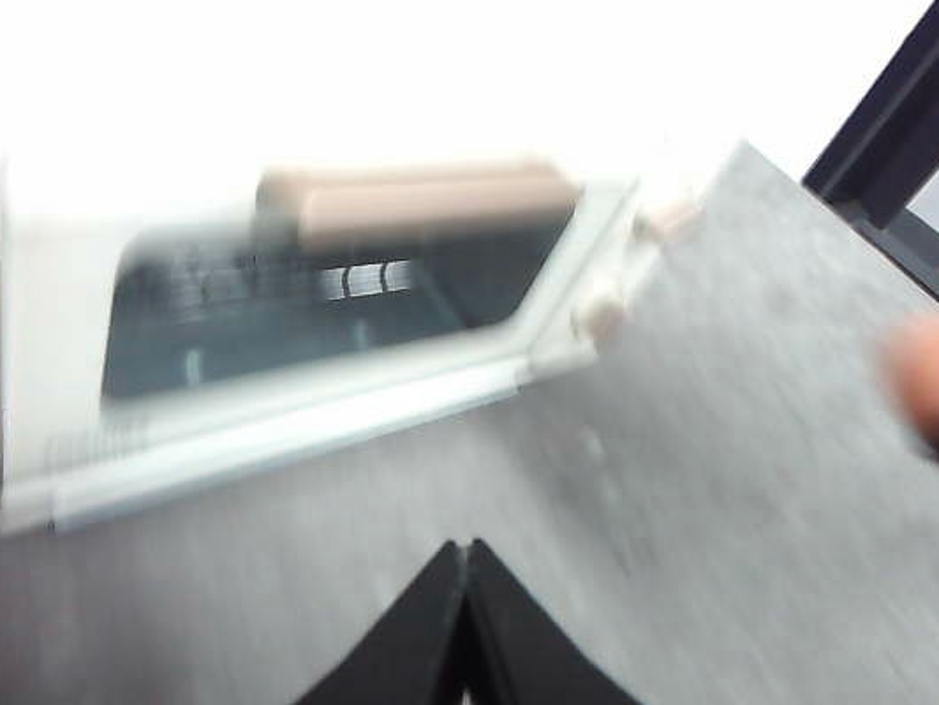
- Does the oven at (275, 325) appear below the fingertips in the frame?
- no
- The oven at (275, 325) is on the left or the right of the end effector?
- left
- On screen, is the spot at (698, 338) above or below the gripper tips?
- above
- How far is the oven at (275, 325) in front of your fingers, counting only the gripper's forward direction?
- 34.1 cm
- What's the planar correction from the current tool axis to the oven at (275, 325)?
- 11.2 cm left, 6.8 cm down
